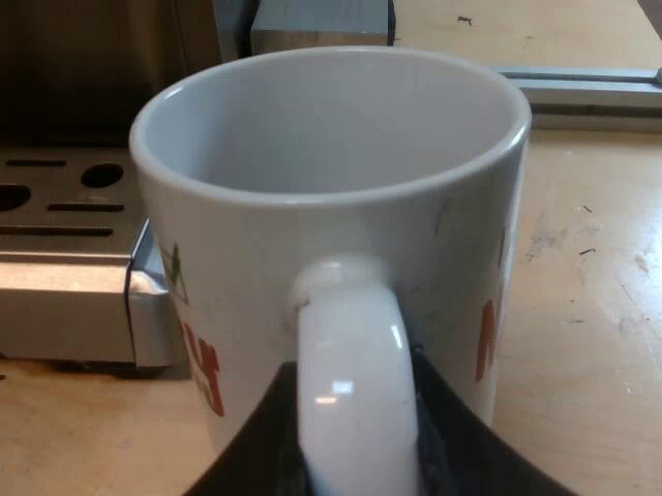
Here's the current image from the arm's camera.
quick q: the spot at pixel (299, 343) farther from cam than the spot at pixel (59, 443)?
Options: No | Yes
No
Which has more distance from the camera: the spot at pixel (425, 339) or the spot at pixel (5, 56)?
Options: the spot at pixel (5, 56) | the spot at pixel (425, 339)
the spot at pixel (5, 56)
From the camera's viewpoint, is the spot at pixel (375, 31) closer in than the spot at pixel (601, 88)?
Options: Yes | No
Yes
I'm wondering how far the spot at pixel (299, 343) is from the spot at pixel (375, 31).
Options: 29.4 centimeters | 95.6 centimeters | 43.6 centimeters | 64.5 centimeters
29.4 centimeters
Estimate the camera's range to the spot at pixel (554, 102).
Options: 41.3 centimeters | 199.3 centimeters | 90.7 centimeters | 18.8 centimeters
41.3 centimeters
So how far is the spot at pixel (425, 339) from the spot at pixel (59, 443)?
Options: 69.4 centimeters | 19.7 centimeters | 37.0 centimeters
19.7 centimeters
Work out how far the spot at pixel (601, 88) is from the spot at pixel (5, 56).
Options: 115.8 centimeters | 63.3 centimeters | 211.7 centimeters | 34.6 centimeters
34.6 centimeters
